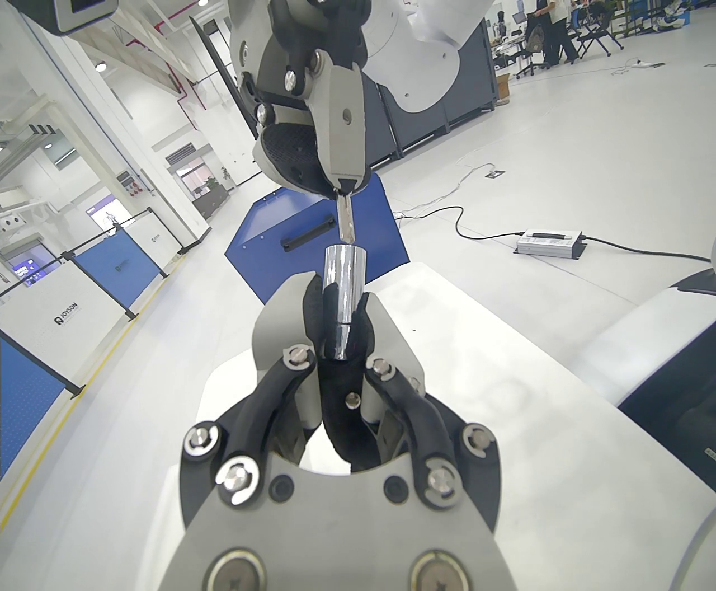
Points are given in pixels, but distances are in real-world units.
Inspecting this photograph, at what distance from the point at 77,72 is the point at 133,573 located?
6093 mm

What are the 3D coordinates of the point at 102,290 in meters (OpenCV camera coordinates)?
(-3.283, -0.134, 3.495)

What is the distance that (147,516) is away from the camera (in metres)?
1.117

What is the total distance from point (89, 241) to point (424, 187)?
4.746m

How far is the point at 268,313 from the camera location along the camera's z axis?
97mm

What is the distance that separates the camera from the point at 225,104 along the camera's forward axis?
619.5 centimetres

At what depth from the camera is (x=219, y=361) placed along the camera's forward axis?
1.857 m

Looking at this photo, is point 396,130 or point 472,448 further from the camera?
point 396,130

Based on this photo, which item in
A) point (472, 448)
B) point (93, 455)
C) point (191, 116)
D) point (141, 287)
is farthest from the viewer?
point (191, 116)

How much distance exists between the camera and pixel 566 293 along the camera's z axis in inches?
43.12

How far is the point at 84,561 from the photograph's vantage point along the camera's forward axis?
1041 mm

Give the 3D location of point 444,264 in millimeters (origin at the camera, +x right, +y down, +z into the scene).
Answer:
(621, -211, 1612)

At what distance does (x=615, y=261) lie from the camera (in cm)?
110.1

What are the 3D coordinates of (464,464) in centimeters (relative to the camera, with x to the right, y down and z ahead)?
(3.1, 4.2, 6.7)

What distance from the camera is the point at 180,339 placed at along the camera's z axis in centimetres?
245.0

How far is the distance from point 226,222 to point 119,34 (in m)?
3.968

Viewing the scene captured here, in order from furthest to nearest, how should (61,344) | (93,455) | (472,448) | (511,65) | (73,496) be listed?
(511,65)
(61,344)
(93,455)
(73,496)
(472,448)

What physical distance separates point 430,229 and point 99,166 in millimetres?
5678

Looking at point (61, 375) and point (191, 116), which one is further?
point (191, 116)

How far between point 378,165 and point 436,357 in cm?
415.5

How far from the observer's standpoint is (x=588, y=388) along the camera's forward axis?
287 mm

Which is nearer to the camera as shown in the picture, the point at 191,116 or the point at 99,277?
the point at 99,277

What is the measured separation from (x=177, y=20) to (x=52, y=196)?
14.282 feet
